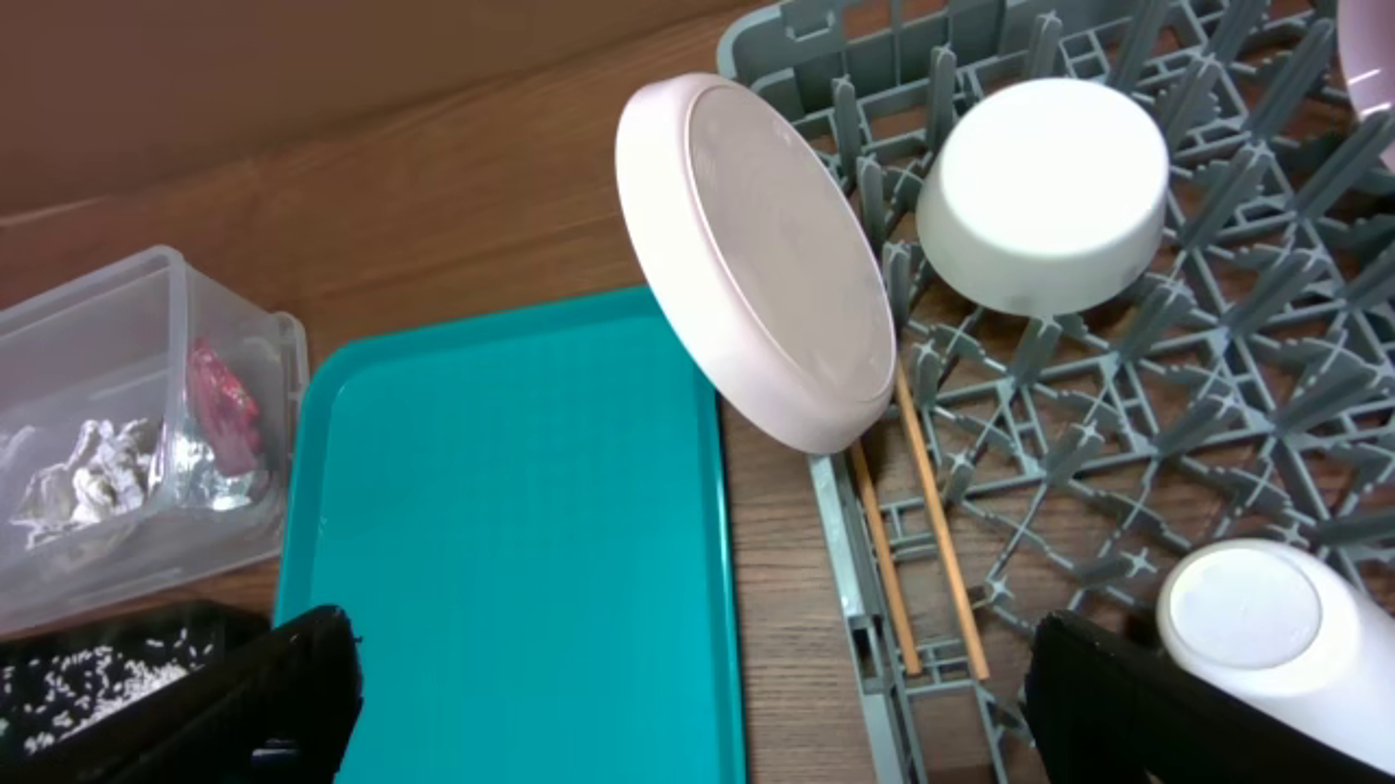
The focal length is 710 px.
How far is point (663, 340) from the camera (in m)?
0.46
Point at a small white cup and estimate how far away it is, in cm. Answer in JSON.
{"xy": [1243, 621], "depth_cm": 23.8}
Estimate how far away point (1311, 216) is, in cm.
35.9
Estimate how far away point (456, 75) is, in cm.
58.2
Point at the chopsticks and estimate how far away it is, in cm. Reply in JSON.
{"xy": [942, 530], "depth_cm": 35.1}
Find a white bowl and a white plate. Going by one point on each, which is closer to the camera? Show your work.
White bowl: pixel (1042, 186), depth ≈ 32.6 cm
White plate: pixel (750, 260), depth ≈ 27.1 cm
Compare the depths: 27.1 < 32.6
Answer: white plate
